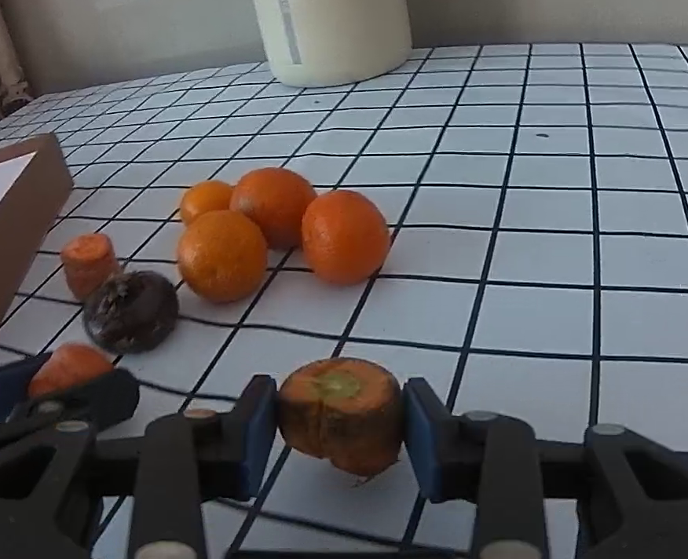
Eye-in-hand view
[request] What's the straight distance from the surface at (150,374) over to the surface at (495,316)?
[reply] Approximately 13.8 cm
[request] Quick one: the surface at (381,283) or the surface at (455,172), which is farther out from the camera?
[reply] The surface at (455,172)
[request] Measure the straight-line distance from the surface at (467,244) to the surface at (118,469).
[reply] Approximately 20.2 cm
[request] How far away from the viewer does the surface at (118,469) sit?
[reply] Approximately 8.6 cm
[request] How far does the surface at (406,409) lie from the point of view of this shot?
[reply] Approximately 12.5 cm
